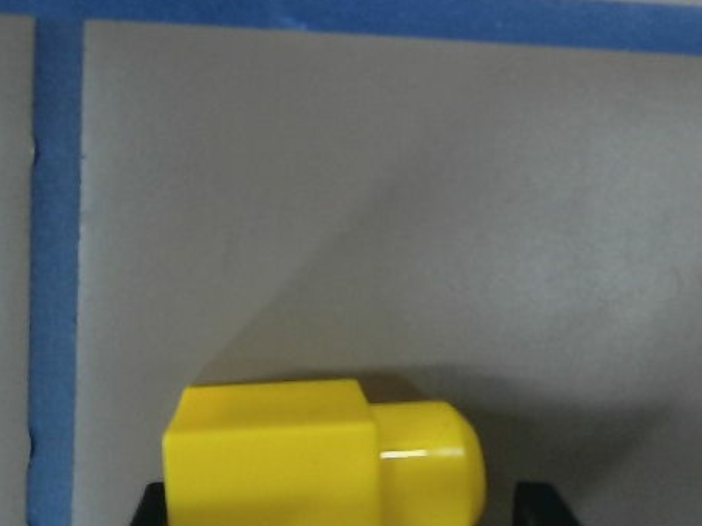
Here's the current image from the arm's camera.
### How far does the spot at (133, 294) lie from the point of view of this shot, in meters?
Depth: 0.151 meters.

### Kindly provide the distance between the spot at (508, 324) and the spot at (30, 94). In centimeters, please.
11.2 centimeters

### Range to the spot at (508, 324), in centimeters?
Around 15.8 centimeters.

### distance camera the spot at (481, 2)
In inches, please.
Close to 5.9 inches.

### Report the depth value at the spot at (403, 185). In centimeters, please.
15.3 centimeters.

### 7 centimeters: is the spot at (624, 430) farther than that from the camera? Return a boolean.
True

